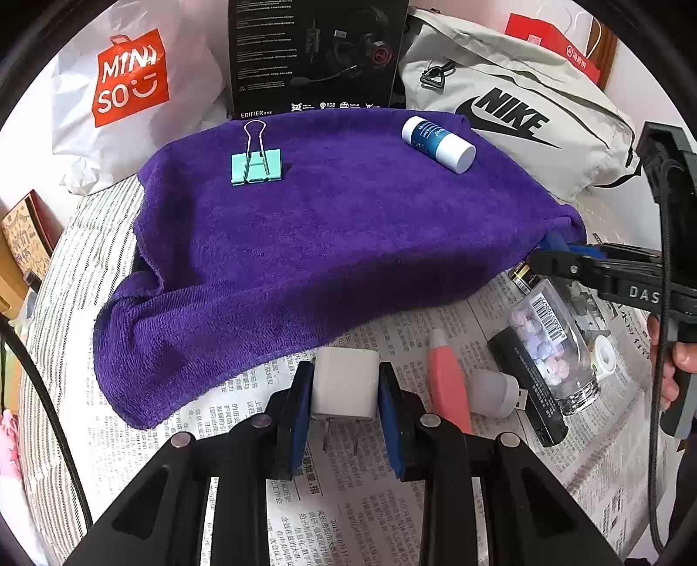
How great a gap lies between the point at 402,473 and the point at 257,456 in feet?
0.13

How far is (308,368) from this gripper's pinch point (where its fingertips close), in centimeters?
2.9

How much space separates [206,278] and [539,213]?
0.910 feet

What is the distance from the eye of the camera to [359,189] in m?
0.19

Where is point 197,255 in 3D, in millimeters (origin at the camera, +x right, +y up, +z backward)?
(-92, 29, -148)

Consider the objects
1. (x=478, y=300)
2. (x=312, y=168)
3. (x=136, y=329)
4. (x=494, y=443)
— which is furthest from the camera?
(x=312, y=168)

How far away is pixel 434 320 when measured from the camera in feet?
0.48

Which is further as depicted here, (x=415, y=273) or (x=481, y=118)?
(x=481, y=118)

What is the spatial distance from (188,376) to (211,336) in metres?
0.03

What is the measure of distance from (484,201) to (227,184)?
224mm

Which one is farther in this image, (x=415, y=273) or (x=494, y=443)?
(x=415, y=273)

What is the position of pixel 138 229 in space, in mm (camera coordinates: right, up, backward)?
(-119, 42, -117)

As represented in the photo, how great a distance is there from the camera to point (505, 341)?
128 mm

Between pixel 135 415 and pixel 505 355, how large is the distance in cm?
19.3

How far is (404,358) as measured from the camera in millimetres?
132

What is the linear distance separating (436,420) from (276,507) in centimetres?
7.9

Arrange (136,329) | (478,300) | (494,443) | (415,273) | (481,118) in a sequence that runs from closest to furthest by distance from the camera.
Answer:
(494,443)
(136,329)
(415,273)
(478,300)
(481,118)

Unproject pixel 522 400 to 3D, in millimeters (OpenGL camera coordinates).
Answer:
(92, -50, -109)

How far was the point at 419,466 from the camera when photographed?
62 mm

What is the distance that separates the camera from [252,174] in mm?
187

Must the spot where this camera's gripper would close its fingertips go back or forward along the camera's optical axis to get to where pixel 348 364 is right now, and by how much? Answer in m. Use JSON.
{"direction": "back", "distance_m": 0.029}

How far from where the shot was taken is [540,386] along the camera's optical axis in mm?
114

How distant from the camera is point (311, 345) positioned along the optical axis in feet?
0.42

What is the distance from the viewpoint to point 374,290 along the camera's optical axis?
0.399ft

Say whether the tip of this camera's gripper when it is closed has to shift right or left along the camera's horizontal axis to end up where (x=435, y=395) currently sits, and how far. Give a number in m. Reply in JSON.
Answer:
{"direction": "right", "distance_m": 0.043}

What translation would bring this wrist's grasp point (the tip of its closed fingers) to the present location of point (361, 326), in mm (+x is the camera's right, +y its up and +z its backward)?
(9, 22, -8)
